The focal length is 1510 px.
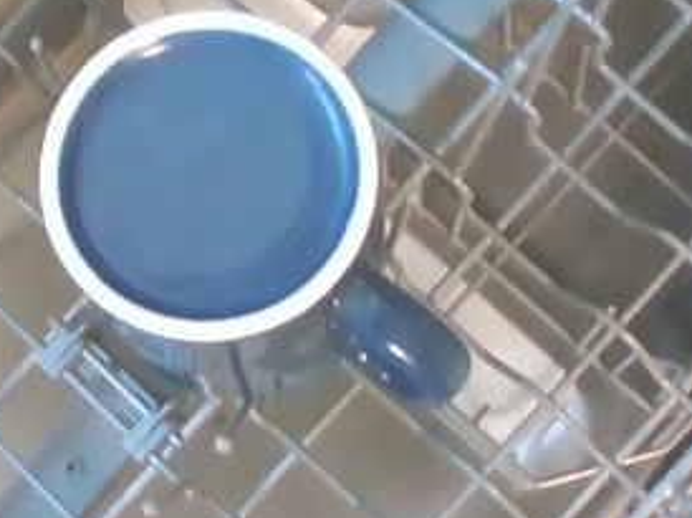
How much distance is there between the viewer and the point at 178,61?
0.39 m

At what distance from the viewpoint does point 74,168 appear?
15.14 inches

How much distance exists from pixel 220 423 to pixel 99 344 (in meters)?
0.05

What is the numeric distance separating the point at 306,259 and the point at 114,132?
5.9cm

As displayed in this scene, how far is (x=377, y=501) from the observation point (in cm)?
72.4

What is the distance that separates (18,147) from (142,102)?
0.40m

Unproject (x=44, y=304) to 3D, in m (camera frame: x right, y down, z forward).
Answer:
(-0.154, 0.023, 0.767)

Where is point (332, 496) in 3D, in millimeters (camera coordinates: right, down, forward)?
(-6, 114, 718)

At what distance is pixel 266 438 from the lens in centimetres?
72.1

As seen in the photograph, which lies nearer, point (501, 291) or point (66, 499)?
point (66, 499)

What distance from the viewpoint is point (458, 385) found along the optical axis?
399mm

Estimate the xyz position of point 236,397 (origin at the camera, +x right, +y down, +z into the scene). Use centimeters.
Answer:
(-3.4, 4.3, 46.6)

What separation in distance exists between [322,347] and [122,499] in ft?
0.33

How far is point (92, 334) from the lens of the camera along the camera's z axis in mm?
483

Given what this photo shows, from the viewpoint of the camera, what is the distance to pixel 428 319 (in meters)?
0.39

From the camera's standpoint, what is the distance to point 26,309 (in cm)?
76.5

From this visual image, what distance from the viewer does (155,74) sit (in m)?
0.39

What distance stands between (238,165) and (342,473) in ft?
1.19

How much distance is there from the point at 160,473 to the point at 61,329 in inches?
2.48
